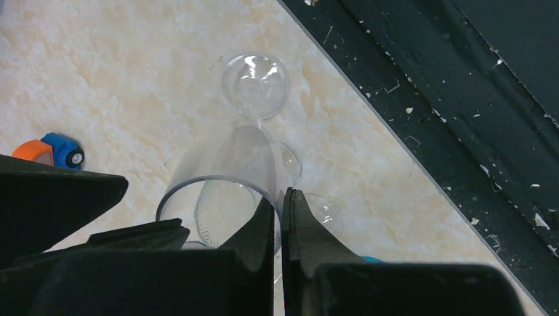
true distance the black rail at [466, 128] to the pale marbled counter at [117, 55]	39.3 cm
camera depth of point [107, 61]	39.6 cm
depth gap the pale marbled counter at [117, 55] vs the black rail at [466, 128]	12.0 cm
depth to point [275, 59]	31.2 cm
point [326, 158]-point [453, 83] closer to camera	point [453, 83]
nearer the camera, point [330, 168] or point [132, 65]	point [330, 168]
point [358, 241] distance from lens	34.4 cm
